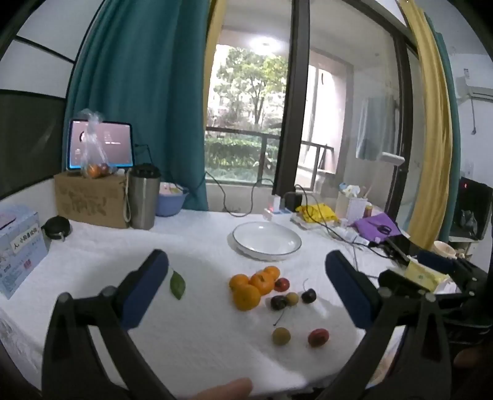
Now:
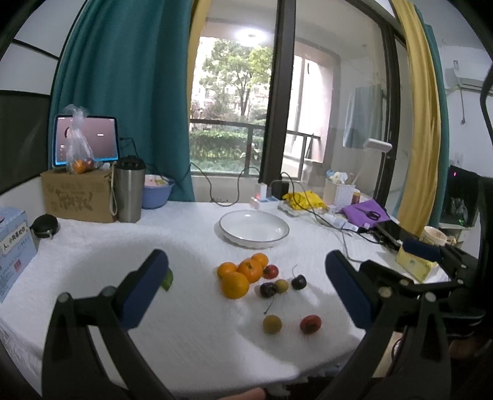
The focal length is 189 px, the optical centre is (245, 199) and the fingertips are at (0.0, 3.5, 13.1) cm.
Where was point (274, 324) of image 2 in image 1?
[283, 336]
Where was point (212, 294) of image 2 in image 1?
[223, 304]
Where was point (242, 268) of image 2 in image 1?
[254, 280]
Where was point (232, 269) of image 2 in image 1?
[244, 281]
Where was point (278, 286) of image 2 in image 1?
[289, 299]
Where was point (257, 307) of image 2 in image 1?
[267, 319]
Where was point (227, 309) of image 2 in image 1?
[237, 319]
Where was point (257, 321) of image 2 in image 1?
[267, 332]
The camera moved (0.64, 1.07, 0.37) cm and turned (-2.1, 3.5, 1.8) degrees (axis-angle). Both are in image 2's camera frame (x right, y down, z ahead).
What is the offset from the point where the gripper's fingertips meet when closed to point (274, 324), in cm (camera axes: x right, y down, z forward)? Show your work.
Same point in image 1: (283, 336)
Lens distortion: too large to triangulate
Depth ≈ 20.7 cm
Right of the camera ≈ 3.8 cm
Down from the camera ≈ 16.5 cm
From the fingertips = (right, down, depth) - fingertips = (3.8, 16.5, 20.7) - (0.0, 3.5, 13.1) = (3.8, 13.0, 7.6) cm
If I closed now, would that point be between the fingertips? no
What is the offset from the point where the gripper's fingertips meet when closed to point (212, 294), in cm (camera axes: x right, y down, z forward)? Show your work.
Same point in image 1: (223, 304)
Lens distortion: too large to triangulate
Depth ≈ 27.0 cm
Right of the camera ≈ -5.2 cm
Down from the camera ≈ 15.2 cm
From the fingertips = (right, down, depth) - fingertips = (-5.2, 15.2, 27.0) - (0.0, 3.5, 13.1) = (-5.2, 11.7, 13.9) cm
If I closed now, would that point be between the fingertips? no
